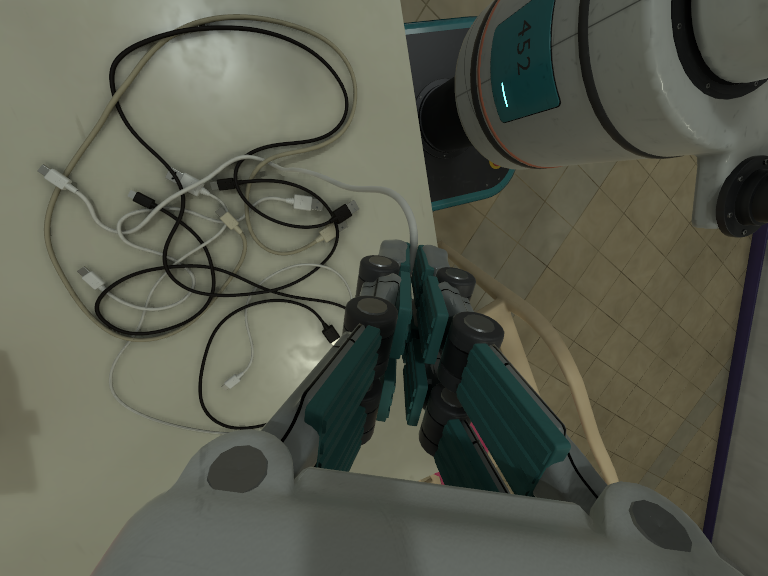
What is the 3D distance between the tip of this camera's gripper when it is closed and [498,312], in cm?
75.9

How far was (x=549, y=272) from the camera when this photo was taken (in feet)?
4.630

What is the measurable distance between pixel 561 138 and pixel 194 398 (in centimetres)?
56.6

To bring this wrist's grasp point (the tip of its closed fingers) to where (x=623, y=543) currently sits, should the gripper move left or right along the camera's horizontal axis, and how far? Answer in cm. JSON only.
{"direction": "right", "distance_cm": 2.4}

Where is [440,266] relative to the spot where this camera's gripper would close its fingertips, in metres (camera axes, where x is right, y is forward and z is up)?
(0.012, -0.017, 0.017)

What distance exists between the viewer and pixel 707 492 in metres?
2.302

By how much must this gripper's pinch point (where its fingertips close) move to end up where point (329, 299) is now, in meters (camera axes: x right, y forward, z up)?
(-0.076, 0.264, -0.006)

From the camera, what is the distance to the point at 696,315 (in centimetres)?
176.8

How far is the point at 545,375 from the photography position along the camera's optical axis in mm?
1562

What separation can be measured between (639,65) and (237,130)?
385 millimetres

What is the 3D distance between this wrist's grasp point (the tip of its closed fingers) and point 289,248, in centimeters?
26.7

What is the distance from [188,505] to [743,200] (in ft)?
1.764

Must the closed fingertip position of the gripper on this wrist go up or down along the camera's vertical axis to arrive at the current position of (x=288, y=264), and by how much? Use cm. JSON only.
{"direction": "up", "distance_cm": 3.5}

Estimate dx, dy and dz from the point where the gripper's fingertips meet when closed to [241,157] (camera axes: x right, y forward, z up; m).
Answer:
(-0.151, 0.188, 0.138)

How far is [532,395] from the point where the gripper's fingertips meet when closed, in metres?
0.080

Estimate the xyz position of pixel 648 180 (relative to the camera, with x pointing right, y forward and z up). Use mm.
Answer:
(1122, 1437, 456)

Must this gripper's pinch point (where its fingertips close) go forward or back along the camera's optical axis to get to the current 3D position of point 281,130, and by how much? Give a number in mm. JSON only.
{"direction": "forward", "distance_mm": 201}

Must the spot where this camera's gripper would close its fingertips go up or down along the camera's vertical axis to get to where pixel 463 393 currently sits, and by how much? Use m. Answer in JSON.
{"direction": "down", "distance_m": 0.020}

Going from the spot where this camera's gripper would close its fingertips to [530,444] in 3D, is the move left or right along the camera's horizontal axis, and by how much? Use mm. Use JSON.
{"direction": "right", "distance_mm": 20}

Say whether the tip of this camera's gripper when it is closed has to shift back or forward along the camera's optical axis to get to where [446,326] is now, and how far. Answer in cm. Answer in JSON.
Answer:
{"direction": "back", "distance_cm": 3.7}
